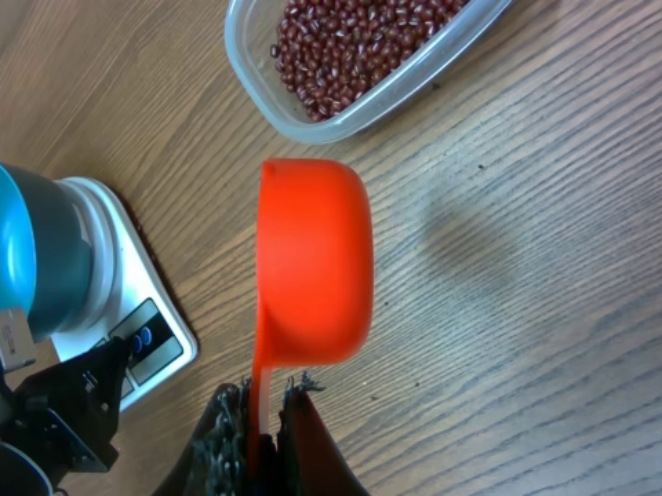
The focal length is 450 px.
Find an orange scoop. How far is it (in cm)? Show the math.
Location: (315, 276)
Opposite edges: (257, 316), (370, 320)
Size in the image = √((370 - 257)² + (320 - 316)²) = 113 px
Actual size ≈ 2.5 cm
Depth = focal length · actual size / size in the image = 450 · 2.5 / 113 = 10.0 cm
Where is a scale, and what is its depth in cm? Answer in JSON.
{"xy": [128, 310], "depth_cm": 38.6}
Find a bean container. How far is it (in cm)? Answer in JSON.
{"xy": [287, 115], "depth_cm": 25.3}
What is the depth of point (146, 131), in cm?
40.1
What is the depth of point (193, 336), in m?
0.38
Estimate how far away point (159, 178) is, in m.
0.40
